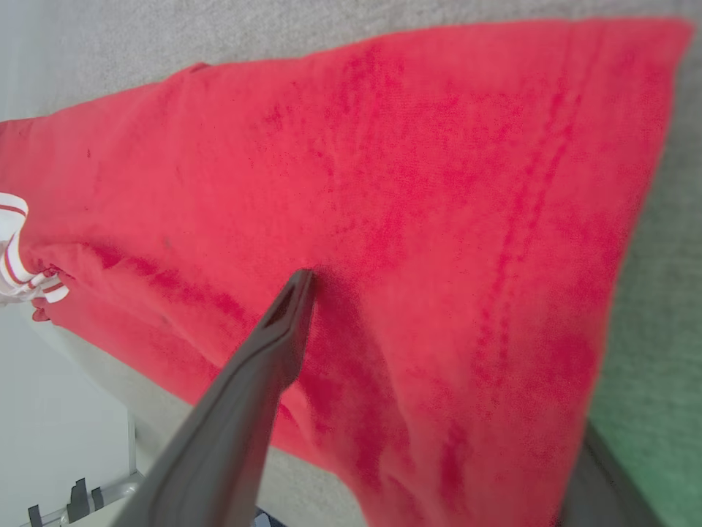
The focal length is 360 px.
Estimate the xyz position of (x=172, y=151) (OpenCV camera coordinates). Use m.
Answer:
(-0.072, -0.046, 0.149)

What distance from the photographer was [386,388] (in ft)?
0.34

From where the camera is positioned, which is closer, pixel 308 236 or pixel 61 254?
pixel 308 236

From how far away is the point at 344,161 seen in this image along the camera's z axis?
0.10m

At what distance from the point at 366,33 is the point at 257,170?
0.05 meters

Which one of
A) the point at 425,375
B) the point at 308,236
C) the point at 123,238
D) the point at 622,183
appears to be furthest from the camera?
the point at 123,238

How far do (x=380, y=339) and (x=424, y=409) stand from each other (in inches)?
0.83

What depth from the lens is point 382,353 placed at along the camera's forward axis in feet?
0.33

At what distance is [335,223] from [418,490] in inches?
3.07

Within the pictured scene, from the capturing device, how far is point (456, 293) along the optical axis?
8.1 cm

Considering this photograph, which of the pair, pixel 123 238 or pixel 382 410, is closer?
pixel 382 410

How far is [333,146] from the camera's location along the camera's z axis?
3.90 inches

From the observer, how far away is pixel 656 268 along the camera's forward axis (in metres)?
0.06

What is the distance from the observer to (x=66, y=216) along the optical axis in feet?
0.77

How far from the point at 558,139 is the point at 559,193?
0.41 inches

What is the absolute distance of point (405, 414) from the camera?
9.6 centimetres

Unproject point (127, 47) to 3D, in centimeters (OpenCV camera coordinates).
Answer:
(-10.9, -10.6, 17.8)

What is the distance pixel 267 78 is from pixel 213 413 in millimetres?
91

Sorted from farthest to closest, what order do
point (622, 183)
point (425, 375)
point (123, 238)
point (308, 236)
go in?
point (123, 238), point (308, 236), point (425, 375), point (622, 183)

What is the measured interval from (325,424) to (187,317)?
0.247ft

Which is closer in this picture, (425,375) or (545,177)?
(545,177)

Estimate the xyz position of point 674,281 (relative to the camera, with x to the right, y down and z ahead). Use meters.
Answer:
(0.061, 0.003, 0.061)

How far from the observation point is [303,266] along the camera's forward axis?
0.12m
